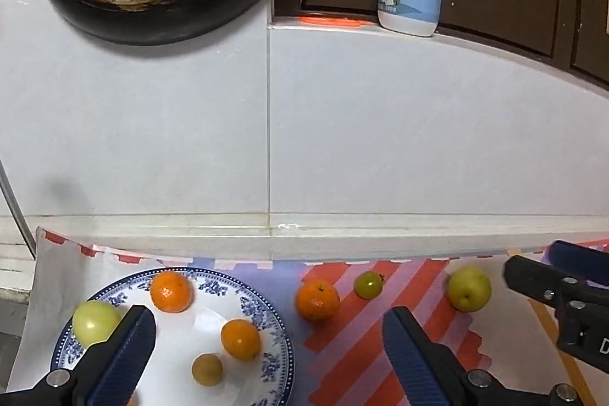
**Relative to the photo, should the small green fruit located at x=368, y=285 be pushed down or up so it arrives at the blue-and-white plate located at x=272, y=373?**
Down

**is the tangerine less than 2.6 cm across**
No

**Someone wants to drag the tangerine to the green apple. Do they drag it right or left in the picture?**
Right

**From what you can see on screen, is the tangerine up or down from the blue-and-white plate located at x=272, y=373?**
Up

**Keeping the blue-and-white plate located at x=272, y=373 where it is, which way must the small green fruit located at x=368, y=285 be moved to reach it, right or left?**
Left

